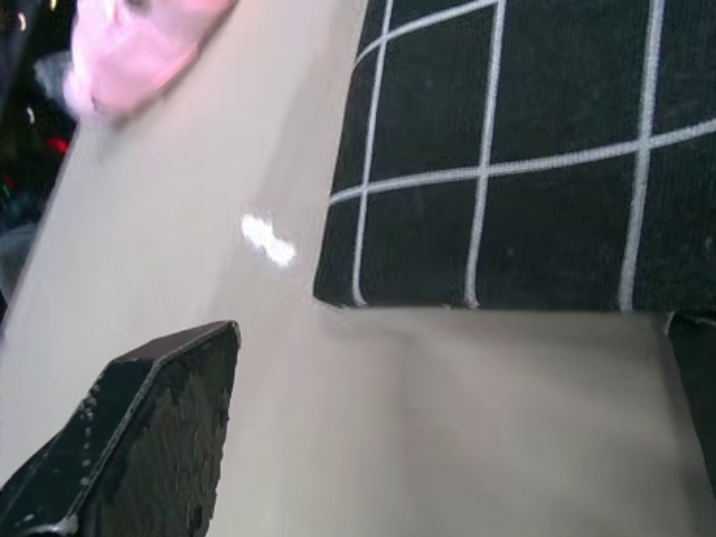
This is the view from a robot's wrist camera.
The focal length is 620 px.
Which one is closer to the lens, point x=263, y=168 or point x=480, y=244, in this image?
(a) point x=480, y=244
(b) point x=263, y=168
a
Quick one: depth of point x=53, y=446?
(a) 3.7 centimeters
(b) 6.4 centimeters
(c) 11.1 centimeters
(d) 19.2 centimeters
b
Point x=305, y=142 and point x=502, y=10: which one is nearer to the camera?
(a) point x=305, y=142
(b) point x=502, y=10
b
